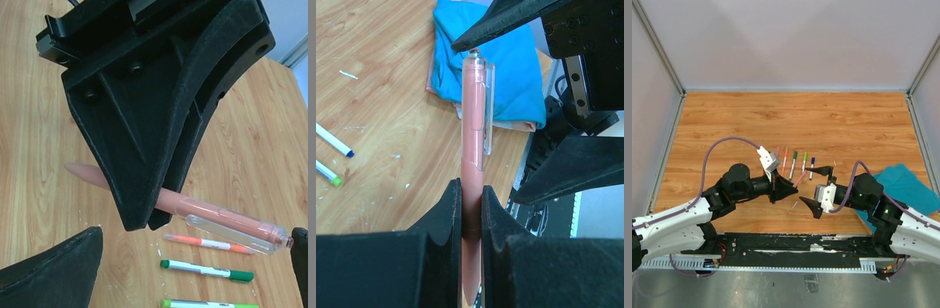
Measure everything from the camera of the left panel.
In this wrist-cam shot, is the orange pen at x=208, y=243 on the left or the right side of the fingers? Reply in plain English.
Measured against the claw, the orange pen at x=208, y=243 lies right.
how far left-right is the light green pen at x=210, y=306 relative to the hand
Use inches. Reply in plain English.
The lateral move that lines the hand up with the light green pen at x=210, y=306 is 0.8 inches to the right.
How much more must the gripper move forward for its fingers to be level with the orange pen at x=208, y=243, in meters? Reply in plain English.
For the fingertips to be even with the orange pen at x=208, y=243, the arm must advance 0.138 meters.
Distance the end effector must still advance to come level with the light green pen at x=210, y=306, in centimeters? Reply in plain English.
Along where the gripper points, the separation between its tips and the light green pen at x=210, y=306 is 5.9 centimeters.
